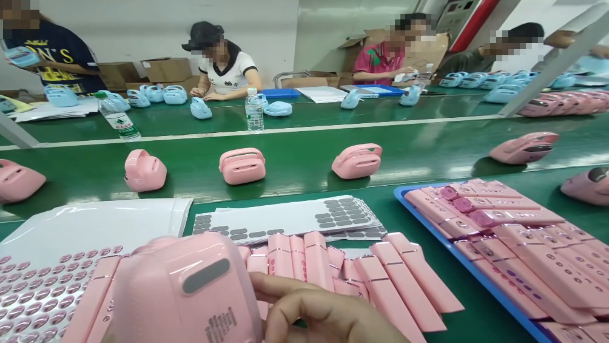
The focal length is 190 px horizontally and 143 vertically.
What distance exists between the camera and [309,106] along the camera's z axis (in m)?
0.966

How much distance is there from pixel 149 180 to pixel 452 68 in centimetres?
243.1

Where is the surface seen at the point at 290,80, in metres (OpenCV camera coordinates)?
(-0.147, -1.268, 1.902)

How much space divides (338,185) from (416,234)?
0.681 ft

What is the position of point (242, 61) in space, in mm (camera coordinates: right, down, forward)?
(-369, -890, 1028)

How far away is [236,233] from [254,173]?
0.602 ft

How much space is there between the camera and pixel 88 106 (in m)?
0.797

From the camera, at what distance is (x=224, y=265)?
0.123 meters

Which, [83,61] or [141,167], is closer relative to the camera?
[141,167]

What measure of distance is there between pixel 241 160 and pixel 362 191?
0.339 meters

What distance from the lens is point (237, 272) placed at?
13.0 centimetres

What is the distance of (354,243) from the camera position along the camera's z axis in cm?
39.8

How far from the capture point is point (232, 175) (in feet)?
1.428

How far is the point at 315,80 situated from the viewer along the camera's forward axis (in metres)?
1.820

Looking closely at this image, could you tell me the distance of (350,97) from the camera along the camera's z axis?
98.6 centimetres

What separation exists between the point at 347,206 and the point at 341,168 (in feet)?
0.442

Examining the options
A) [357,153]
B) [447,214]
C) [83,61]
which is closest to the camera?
[447,214]

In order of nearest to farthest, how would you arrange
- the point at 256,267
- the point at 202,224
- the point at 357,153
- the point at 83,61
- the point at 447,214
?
the point at 256,267
the point at 202,224
the point at 447,214
the point at 357,153
the point at 83,61

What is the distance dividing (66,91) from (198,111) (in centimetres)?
83.7

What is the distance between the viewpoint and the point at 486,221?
0.402m

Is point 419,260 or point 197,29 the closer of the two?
point 419,260

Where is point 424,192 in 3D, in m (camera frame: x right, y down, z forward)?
(0.240, 0.054, 0.458)

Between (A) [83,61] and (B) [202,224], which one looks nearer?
(B) [202,224]
